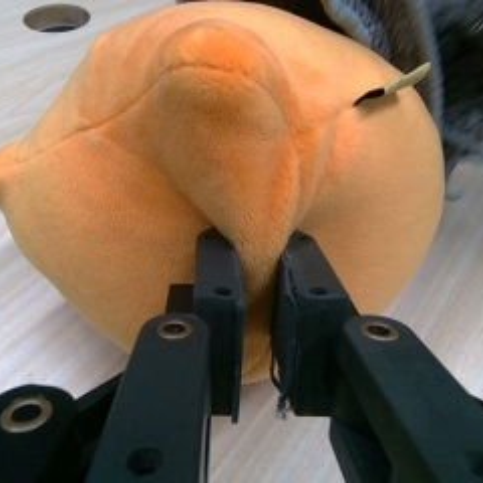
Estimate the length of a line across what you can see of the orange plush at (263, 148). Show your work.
Actual size ≈ 10.5 cm
Edge pixels: (96, 328), (358, 47)
Apparent size = √((358 − 96)² + (328 − 47)²) = 384 px
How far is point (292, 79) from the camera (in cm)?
9.5
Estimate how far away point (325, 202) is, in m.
0.105
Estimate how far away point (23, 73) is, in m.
0.280
